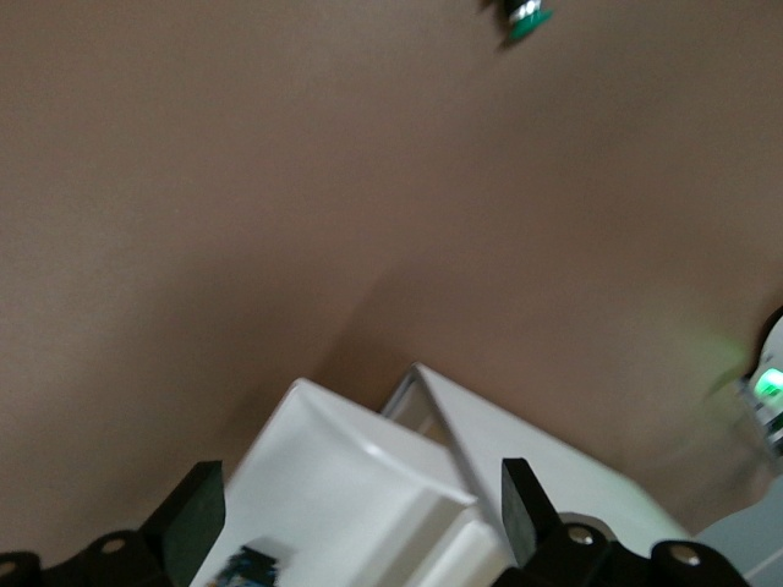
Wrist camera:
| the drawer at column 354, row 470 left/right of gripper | left |
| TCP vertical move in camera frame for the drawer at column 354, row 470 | down |
